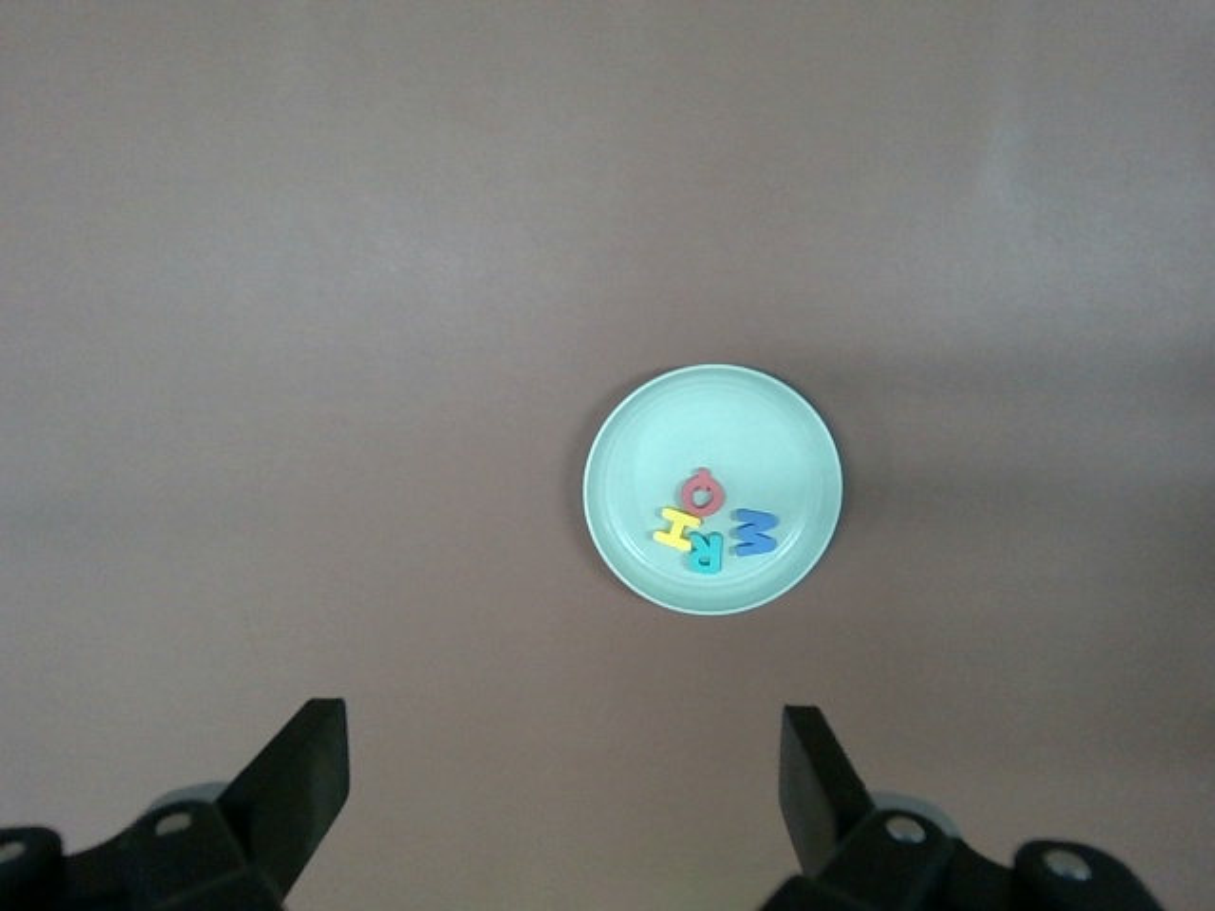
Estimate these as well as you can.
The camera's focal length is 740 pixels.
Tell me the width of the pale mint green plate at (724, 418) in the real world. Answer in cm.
20.0 cm
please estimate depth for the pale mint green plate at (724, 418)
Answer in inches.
22.9 in
